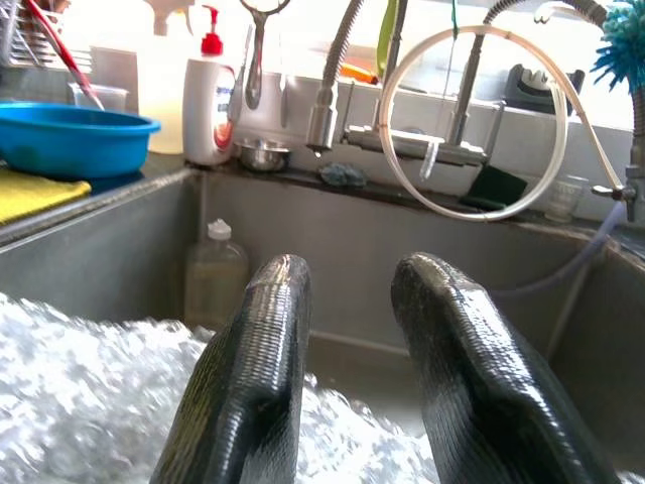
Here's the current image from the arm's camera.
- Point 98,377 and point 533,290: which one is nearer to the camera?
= point 98,377
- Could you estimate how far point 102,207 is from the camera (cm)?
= 37.0
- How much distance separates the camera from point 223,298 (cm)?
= 55.8
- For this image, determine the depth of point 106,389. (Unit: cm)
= 12.4
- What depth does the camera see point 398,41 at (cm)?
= 49.4
